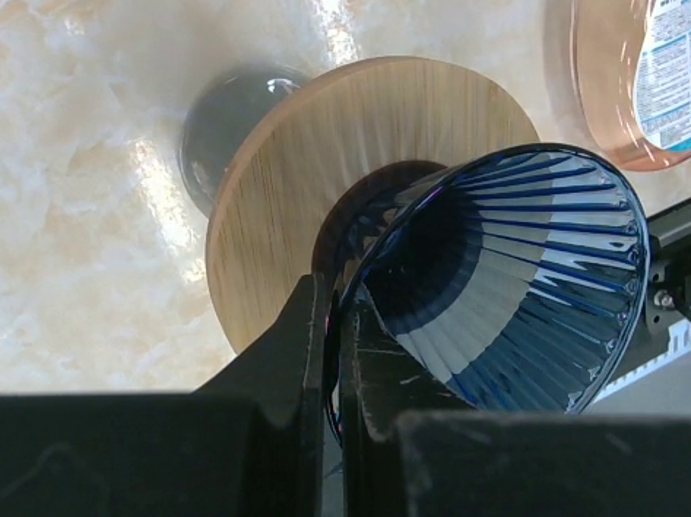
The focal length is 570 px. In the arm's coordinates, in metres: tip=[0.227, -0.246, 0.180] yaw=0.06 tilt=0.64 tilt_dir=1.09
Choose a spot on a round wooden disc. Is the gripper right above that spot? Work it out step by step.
Round wooden disc: at (374, 113)
Where the gripper would land: (307, 266)
Gap right in the picture ≈ 0.022 m
Gap up in the picture ≈ 0.043 m
Picture right, in the arm's axes = (cos(yaw), sin(yaw)) = (cos(0.06), sin(0.06)) = (0.998, 0.060)
Picture up, in the arm's axes = (-sin(yaw), cos(yaw)) = (-0.060, 0.998)
Move = gap right × picture right + gap up × picture up = 0.022 × (0.998, 0.060) + 0.043 × (-0.060, 0.998) = (0.019, 0.044) m
New position = tip + move = (0.227, -0.246) + (0.019, 0.044) = (0.246, -0.202) m
Distance to move = √(0.019² + 0.044²) = 0.048 m
Lined up (within 0.02 m)? 0.048 ≥ 0.02, so no
